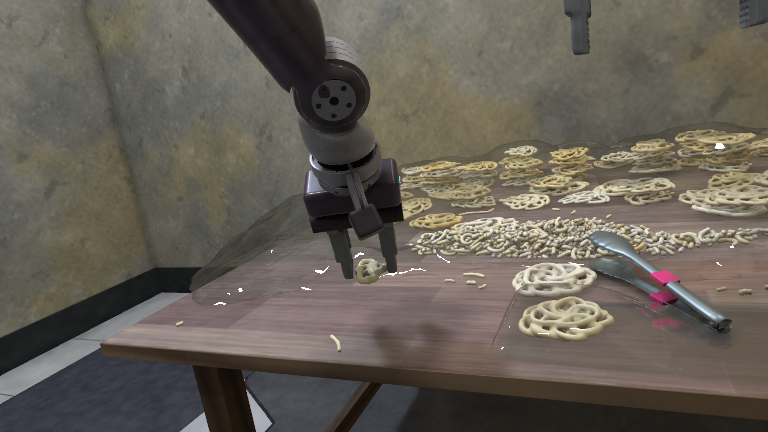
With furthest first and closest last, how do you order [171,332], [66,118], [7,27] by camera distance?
[66,118] → [7,27] → [171,332]

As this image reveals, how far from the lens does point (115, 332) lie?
2232 mm

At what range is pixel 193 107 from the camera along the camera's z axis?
2280mm

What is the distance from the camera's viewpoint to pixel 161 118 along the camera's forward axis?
2369 mm

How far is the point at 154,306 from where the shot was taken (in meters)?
2.487

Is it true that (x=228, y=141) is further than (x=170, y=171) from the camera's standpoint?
No

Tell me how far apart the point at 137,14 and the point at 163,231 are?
1.009 meters

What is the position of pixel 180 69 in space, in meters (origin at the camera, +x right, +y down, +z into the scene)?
(-0.891, -0.642, 2.252)

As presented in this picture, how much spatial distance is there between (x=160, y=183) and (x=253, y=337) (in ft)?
6.862

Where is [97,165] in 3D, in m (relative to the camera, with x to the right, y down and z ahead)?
(-1.329, -0.234, 2.386)

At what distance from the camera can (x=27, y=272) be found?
208.3 cm

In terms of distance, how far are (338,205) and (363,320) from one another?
18.3 centimetres

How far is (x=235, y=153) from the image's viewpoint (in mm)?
2258

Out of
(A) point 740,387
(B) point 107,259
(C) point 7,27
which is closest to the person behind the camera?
(A) point 740,387

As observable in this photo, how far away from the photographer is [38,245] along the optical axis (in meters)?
2.127

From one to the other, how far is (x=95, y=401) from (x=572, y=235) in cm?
160.3

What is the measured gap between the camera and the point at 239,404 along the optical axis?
77.4cm

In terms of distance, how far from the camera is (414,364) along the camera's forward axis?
1.662ft

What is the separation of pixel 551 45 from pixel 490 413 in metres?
1.136

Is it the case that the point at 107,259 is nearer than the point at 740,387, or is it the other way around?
the point at 740,387

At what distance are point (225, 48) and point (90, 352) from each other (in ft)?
4.421

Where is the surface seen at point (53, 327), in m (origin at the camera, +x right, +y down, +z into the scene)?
(-1.393, 0.470, 2.167)

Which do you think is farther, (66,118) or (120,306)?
(120,306)
